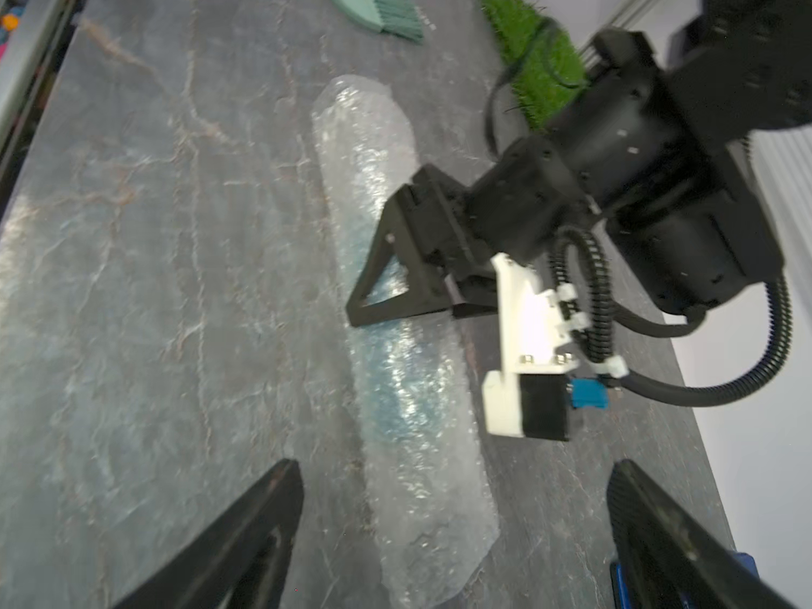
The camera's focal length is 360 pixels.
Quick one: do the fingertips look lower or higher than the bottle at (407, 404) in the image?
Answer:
In the image, the fingertips appear lower than the bottle at (407, 404).
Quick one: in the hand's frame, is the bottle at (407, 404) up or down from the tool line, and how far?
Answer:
Go 2.9 inches down.
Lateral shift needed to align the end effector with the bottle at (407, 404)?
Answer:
That's 1.0 inches left.
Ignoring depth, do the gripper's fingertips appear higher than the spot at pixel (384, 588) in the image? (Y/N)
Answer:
Y.
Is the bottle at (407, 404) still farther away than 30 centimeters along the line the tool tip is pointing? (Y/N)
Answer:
N.
